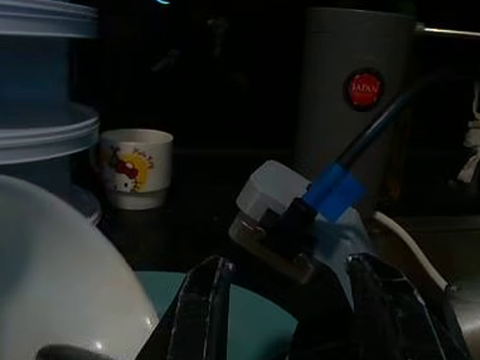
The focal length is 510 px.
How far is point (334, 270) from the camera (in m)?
0.21
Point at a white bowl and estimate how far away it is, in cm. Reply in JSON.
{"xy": [8, 273], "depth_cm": 27.2}
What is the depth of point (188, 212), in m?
0.61
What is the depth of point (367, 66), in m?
0.57
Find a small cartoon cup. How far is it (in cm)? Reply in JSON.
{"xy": [134, 157], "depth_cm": 57.0}
